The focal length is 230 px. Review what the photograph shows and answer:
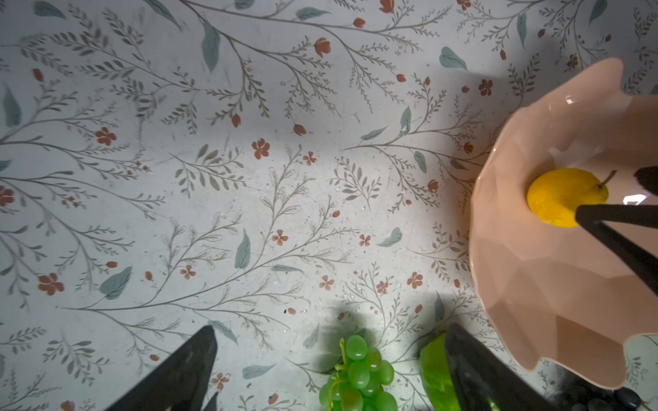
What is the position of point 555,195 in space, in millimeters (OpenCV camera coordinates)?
(216, -9, 220)

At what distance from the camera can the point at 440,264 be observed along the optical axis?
0.800ft

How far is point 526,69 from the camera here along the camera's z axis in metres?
0.24

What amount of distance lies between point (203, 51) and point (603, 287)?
43.5cm

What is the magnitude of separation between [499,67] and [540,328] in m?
0.25

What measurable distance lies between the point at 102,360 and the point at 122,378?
2.3 centimetres

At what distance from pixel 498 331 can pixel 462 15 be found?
0.28 meters

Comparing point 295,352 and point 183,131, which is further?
point 295,352

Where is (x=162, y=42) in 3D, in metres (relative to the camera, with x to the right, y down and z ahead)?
(-0.142, -0.130, 0.196)

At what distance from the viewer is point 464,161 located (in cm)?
24.0

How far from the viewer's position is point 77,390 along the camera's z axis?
20.4cm

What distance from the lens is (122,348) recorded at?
0.21 m

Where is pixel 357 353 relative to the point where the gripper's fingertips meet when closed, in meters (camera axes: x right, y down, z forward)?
(0.026, 0.069, 0.106)

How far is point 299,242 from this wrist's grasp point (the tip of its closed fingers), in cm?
13.3

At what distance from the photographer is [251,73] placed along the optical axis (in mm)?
208

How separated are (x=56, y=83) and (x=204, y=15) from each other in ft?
0.43

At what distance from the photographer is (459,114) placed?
0.24 m

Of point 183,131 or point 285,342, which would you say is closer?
point 183,131

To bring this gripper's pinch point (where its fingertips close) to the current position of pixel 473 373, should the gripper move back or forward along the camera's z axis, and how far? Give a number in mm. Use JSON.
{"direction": "back", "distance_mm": 17}

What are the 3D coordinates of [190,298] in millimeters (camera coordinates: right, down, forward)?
(-128, 79, 212)

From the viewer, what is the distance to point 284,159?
0.22 metres

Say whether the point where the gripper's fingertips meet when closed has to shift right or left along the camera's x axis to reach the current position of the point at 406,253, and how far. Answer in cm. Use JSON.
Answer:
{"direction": "right", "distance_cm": 8.1}

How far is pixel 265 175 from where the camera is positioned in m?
0.21

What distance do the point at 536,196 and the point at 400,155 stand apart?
0.14 meters
